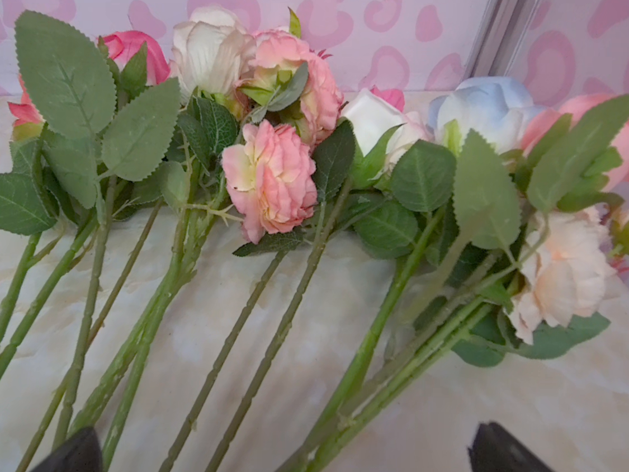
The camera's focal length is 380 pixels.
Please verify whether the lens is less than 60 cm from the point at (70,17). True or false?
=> True
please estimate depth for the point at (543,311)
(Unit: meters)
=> 0.197 m
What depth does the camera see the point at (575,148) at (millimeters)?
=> 169 mm
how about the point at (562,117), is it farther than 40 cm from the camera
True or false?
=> False
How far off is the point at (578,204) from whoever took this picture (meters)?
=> 0.198 m
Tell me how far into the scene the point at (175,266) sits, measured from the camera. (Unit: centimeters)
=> 19.0 cm
